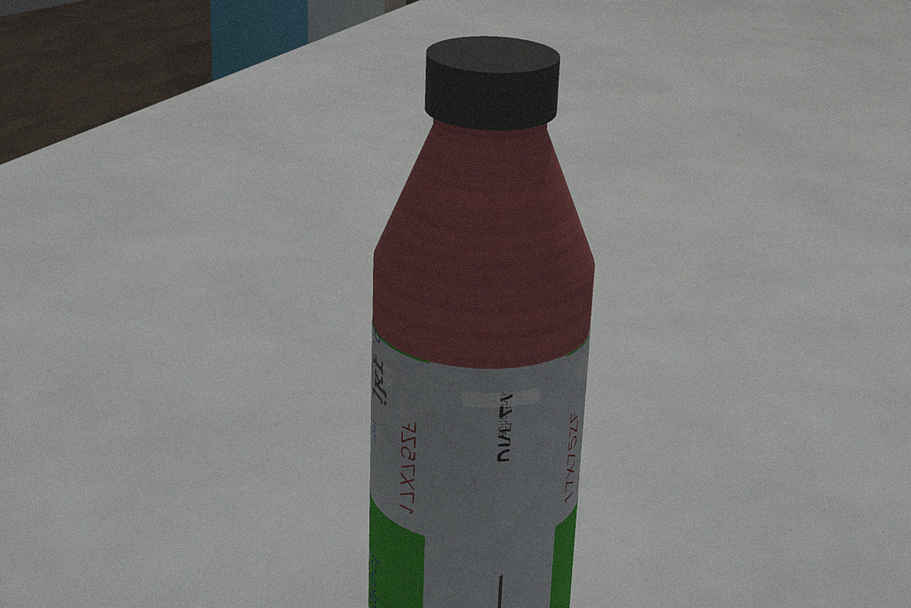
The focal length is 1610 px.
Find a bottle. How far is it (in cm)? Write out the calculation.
Pixel: (480, 346)
Edges: (372, 320), (590, 325)
Span in the image = √((590 − 372)² + (325 − 320)²) = 218 px
Physical span ≈ 5.1 cm
Distance from the camera = focal length × physical span / span in the image = 1610 × 5.1 / 218 = 37.7 cm
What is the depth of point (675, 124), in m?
0.844
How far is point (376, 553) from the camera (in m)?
0.401
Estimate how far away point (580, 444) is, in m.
0.392
